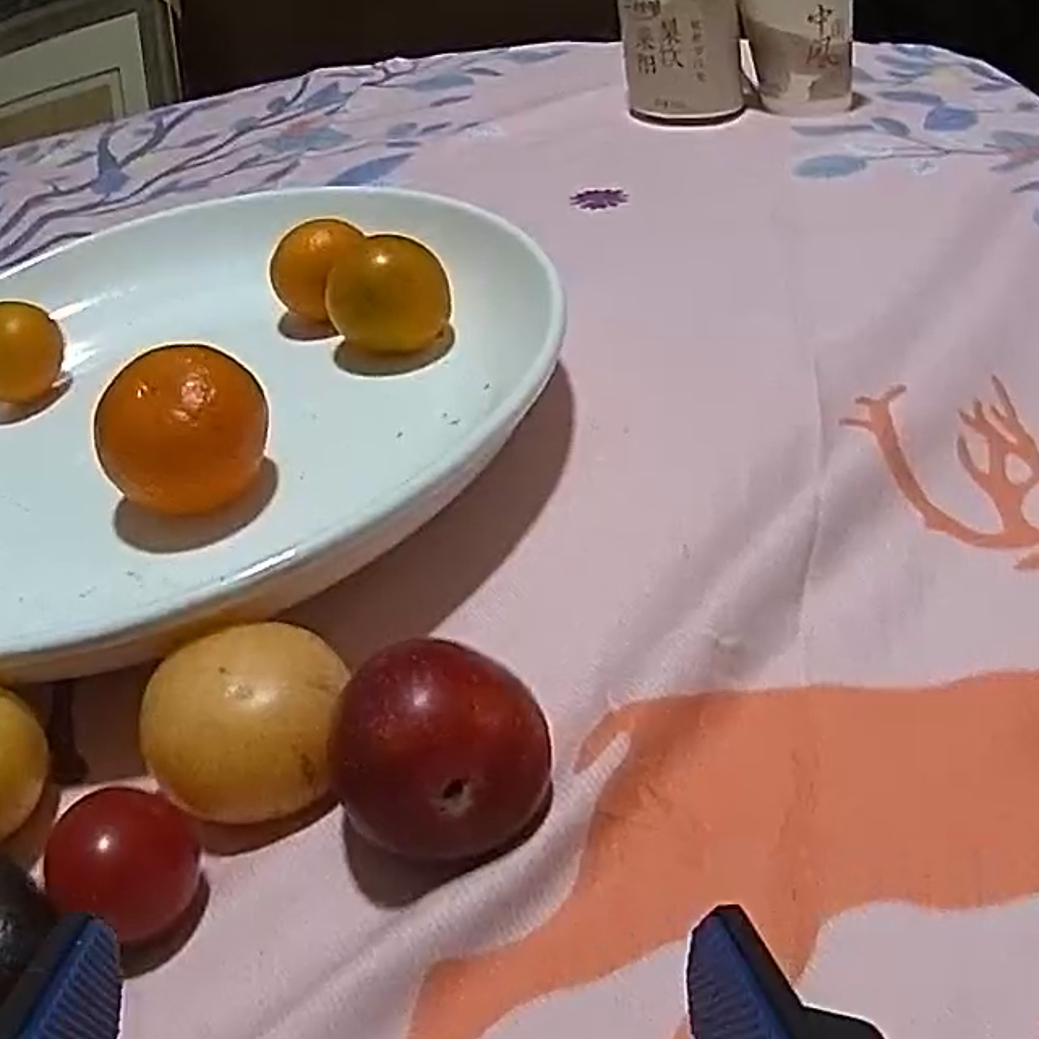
Query: In 'from the camera, the tomato @ (123, 861) is on the ___ of the red plum', which option is incorrect, left or right?
Result: right
Query: Suppose a leash fixed at the camera lets a toy go as far as the tomato @ (123, 861) at most. Could the toy get to the paper cup?
Result: no
Query: Sweeping upward from the bottom border of the picture, would the red plum be reached before the paper cup?
Result: yes
Query: If you rotated the image a half turn, which side of the tomato @ (123, 861) would the paper cup be on, right or left?
Result: left
Query: With x increasing toward the image's left edge, which of the paper cup or the red plum has the larger x?
Result: the red plum
Query: In a depth map where nearer surfaces are rendered brighter, which of the paper cup or the tomato @ (123, 861) would appear brighter?
Result: the tomato
